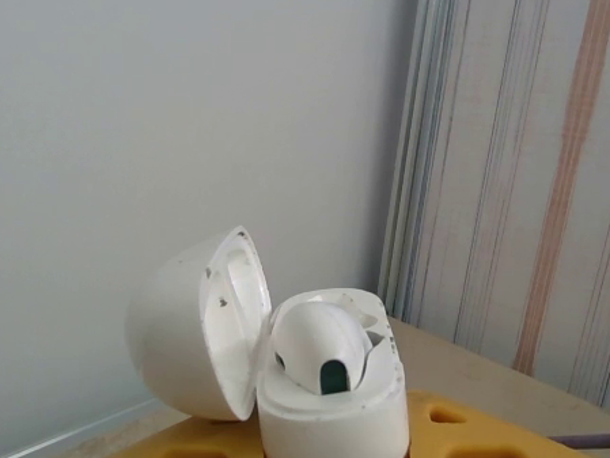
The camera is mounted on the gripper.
Estimate the camera's range to the seated bud seen at (317, 347).
2.7 in.
Estimate the camera's range to the spot at pixel (408, 106).
34.1 in.
Estimate the camera's range to the spot at pixel (560, 355).
30.3 in.
Estimate the camera's range to the spot at pixel (192, 124).
25.7 in.
Estimate the camera's range to the spot at pixel (442, 329).
35.7 in.
Estimate the camera's range to the spot at pixel (211, 127).
26.5 in.
